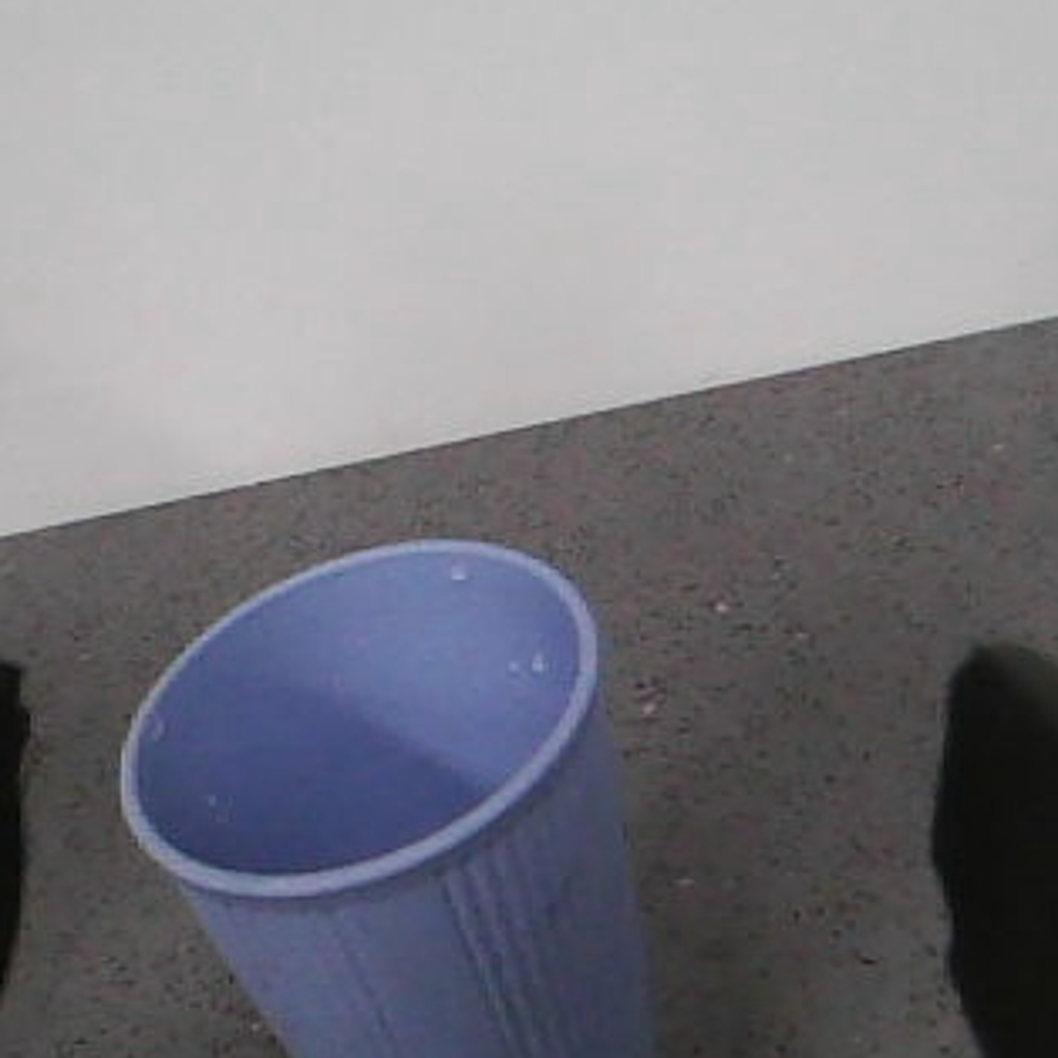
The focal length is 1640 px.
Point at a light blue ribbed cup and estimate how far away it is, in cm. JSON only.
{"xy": [412, 901], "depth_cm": 24.9}
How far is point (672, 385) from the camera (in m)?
0.552
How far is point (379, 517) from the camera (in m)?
0.544
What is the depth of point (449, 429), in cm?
56.5
